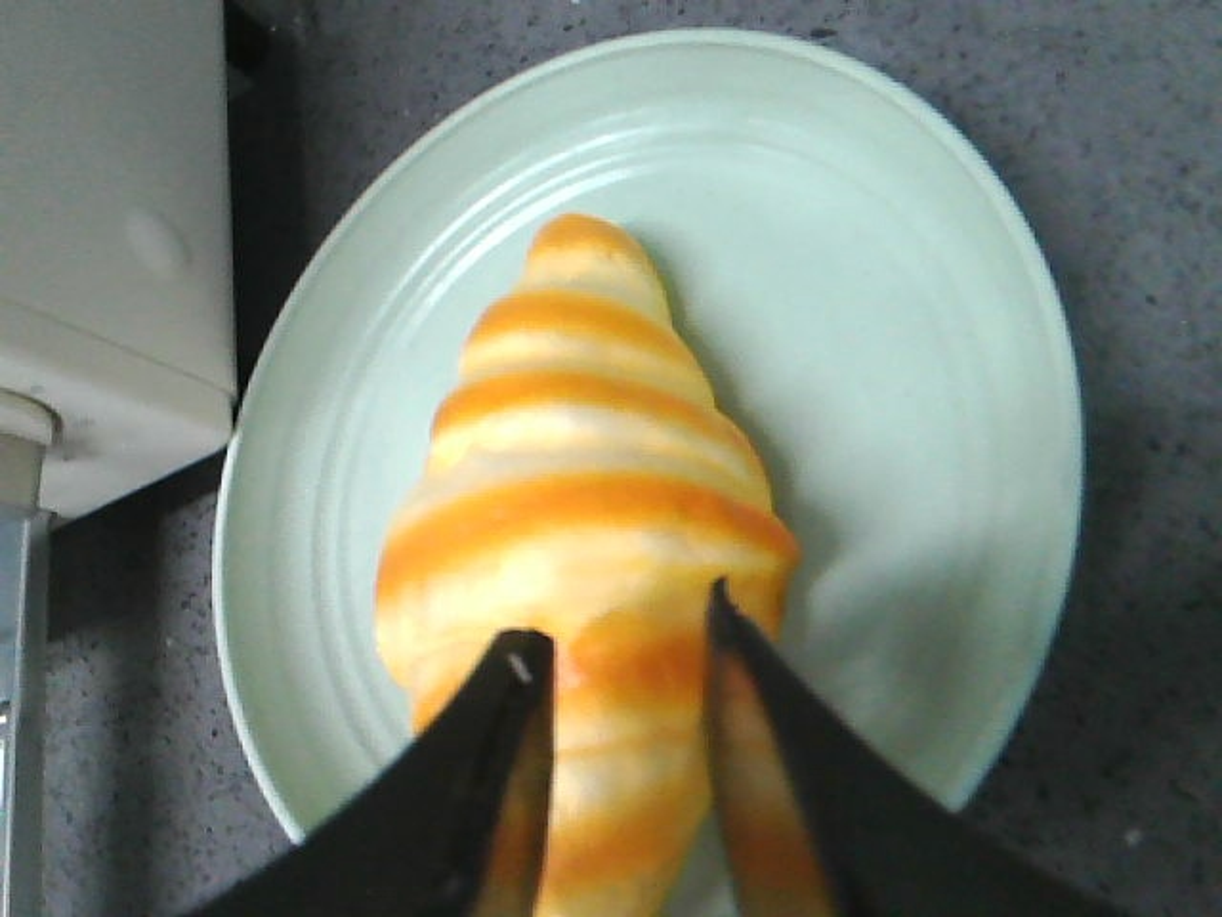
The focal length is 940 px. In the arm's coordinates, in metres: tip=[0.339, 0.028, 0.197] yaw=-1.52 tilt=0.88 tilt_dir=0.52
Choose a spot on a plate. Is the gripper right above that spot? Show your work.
Plate: at (867, 310)
Going straight down, the gripper lands at: (831, 743)
Error right in the picture ~ 0.020 m
Error up in the picture ~ 0.085 m
Picture right, in the arm's axes = (cos(yaw), sin(yaw)) = (cos(-1.52), sin(-1.52)) = (0.051, -0.999)
Picture up, in the arm's axes = (-sin(yaw), cos(yaw)) = (0.999, 0.051)
Move = error right * picture right + error up * picture up = 0.020 * (0.051, -0.999) + 0.085 * (0.999, 0.051) = (0.086, -0.016) m
Goal = tip + move = (0.339, 0.028) + (0.086, -0.016) = (0.425, 0.012) m
Length of the move = sqrt(0.086**2 + (-0.016)**2) = 0.087 m
Lined up (within 0.02 m)? 0.087 >= 0.02, so no
